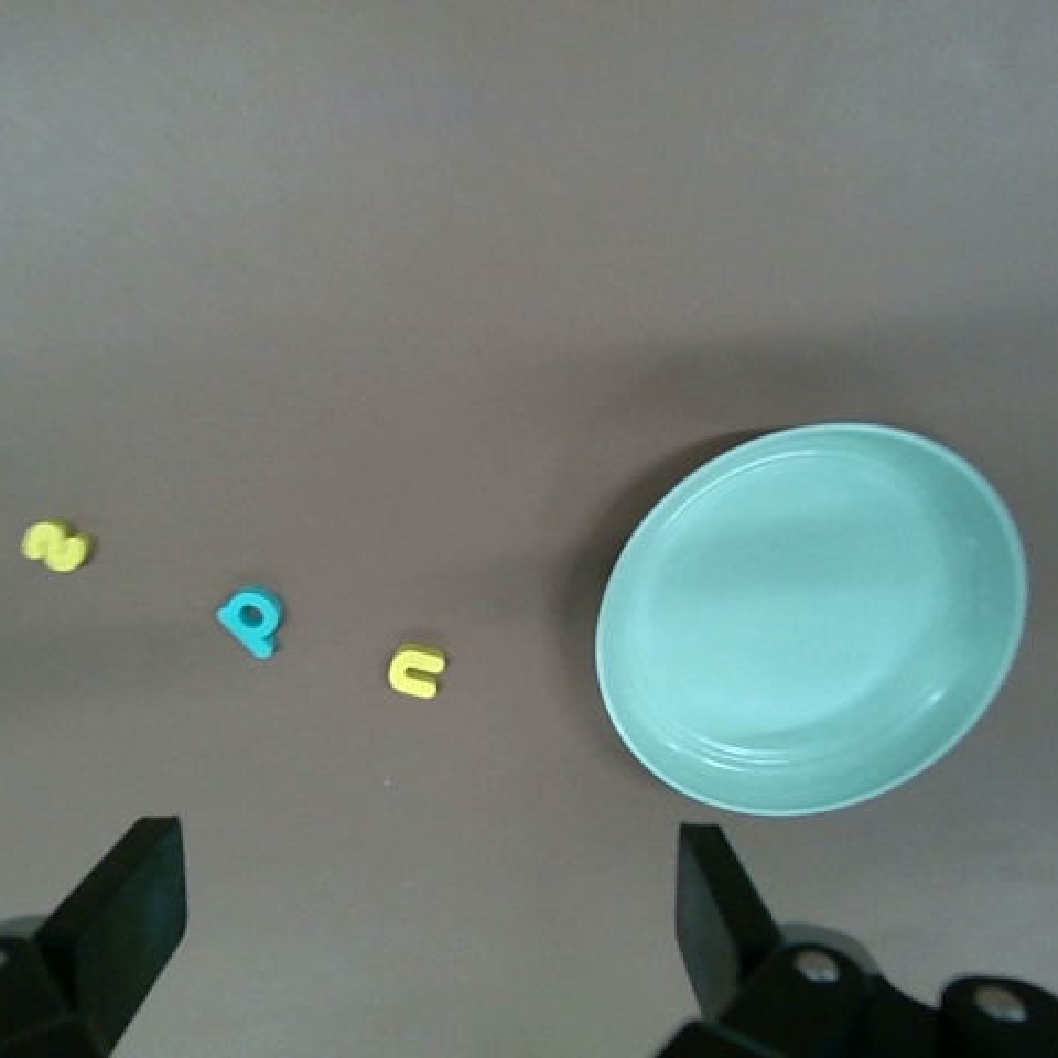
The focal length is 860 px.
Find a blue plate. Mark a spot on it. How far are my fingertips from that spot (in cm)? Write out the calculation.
Where the fingertips would meet: pixel (438, 843), depth ≈ 16.4 cm
Blue plate: pixel (810, 622), depth ≈ 41.1 cm
Ahead = object depth - fingertip depth = 41.1 - 16.4 = 24.7 cm
Right of the fingertips ≈ 16.3 cm
Down from the fingertips ≈ -1.6 cm
Distance = √(ahead² + right² + down²) = √(24.7² + 16.3² + (-1.6)²) = 29.6 cm
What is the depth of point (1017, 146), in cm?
34.5
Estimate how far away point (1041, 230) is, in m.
0.356
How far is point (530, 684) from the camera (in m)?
0.420
